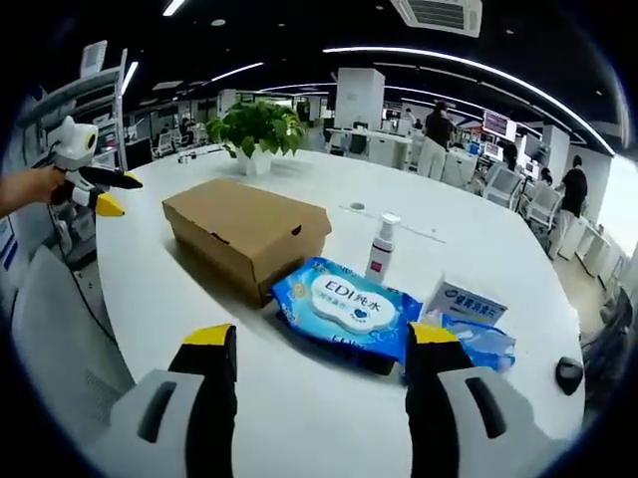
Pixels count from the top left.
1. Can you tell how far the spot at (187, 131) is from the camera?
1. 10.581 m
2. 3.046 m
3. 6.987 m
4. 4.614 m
4. 4.614 m
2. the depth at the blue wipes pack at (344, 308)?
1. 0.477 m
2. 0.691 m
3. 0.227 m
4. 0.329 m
3. 0.227 m
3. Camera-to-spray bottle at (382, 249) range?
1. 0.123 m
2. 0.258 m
2. 0.258 m
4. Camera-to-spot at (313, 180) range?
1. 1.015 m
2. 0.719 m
2. 0.719 m
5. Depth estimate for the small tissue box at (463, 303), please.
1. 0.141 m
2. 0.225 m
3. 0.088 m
2. 0.225 m
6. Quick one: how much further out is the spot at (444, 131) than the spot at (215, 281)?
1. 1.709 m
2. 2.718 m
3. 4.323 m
1. 1.709 m
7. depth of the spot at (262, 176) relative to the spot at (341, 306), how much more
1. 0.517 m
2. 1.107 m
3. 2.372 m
1. 0.517 m
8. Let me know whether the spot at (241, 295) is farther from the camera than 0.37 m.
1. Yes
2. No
2. No
